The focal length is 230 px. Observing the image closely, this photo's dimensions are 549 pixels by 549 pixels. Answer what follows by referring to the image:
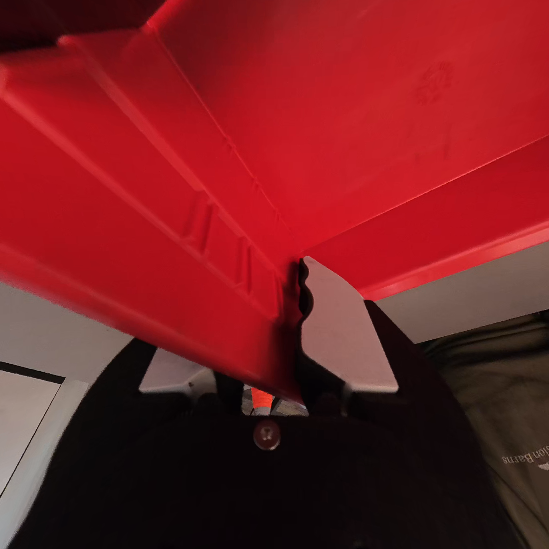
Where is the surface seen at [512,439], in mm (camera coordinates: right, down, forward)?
(284, 197, 275)

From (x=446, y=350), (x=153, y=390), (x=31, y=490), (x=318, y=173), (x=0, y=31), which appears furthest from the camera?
(x=31, y=490)

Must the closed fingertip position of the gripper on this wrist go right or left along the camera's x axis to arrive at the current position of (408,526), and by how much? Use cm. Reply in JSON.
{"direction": "right", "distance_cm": 2.3}

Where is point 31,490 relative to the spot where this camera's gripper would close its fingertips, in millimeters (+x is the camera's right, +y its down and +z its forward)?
(-1537, 1377, 1316)

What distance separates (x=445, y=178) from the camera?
0.136 meters

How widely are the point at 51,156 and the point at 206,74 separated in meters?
0.083

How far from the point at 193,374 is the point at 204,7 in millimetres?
125

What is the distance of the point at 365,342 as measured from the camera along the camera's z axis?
0.075 metres

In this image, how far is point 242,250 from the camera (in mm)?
90

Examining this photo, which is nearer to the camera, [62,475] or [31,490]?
[62,475]

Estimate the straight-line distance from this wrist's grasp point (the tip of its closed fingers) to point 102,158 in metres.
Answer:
0.102

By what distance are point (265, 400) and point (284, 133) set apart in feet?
5.472

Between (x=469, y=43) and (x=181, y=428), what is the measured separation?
167 millimetres

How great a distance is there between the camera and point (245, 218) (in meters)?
0.101

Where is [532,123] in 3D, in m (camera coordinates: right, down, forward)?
(0.131, -0.076, 0.117)

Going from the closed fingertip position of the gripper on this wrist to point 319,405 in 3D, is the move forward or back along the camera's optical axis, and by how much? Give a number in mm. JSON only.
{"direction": "back", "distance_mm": 85}

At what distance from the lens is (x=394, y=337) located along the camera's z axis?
3.03 inches

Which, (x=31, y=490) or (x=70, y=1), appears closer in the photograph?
(x=70, y=1)

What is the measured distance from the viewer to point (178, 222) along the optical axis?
64mm

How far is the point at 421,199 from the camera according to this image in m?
0.141

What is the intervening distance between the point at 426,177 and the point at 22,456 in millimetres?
2761

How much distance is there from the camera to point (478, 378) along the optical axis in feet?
1.047

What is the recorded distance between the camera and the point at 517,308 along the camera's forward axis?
9.99 inches

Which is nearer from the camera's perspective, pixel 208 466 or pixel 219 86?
pixel 208 466

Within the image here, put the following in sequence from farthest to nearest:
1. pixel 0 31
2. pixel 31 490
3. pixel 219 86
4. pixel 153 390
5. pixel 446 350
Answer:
1. pixel 31 490
2. pixel 446 350
3. pixel 219 86
4. pixel 153 390
5. pixel 0 31

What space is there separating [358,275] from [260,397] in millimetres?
1656

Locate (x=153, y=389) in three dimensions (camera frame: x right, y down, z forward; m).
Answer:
(-0.033, 0.031, 0.062)
